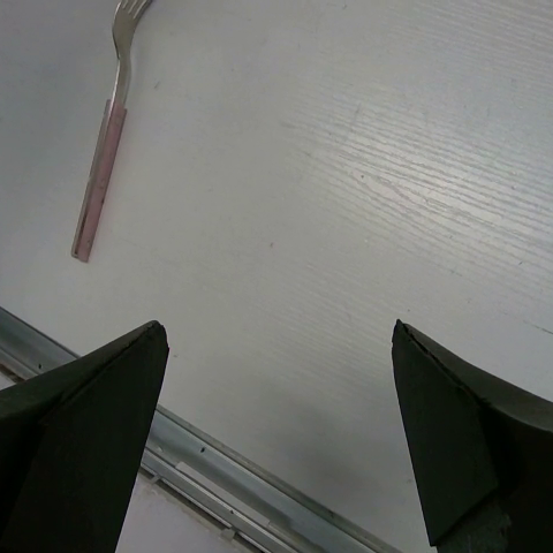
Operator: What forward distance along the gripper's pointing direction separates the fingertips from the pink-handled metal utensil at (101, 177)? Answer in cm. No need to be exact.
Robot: 18 cm more.
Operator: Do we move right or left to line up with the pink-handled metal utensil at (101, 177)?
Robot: The pink-handled metal utensil at (101, 177)? left.
